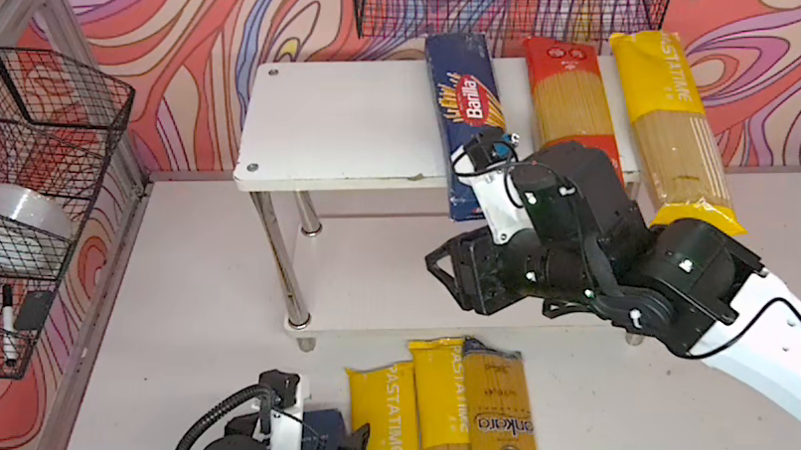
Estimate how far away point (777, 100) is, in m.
1.189
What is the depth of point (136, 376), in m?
0.986
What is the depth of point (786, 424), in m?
0.481
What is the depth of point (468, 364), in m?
0.975
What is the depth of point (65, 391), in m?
1.025
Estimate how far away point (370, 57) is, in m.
1.112
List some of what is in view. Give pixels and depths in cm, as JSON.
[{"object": "silver tape roll", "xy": [41, 211], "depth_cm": 75.0}, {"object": "white two-tier shelf", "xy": [311, 130], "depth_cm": 78.8}]
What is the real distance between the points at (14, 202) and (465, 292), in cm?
49.1
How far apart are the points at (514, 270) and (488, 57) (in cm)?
33.4
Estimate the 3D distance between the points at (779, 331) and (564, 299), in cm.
15.9
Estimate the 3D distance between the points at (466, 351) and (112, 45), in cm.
68.5
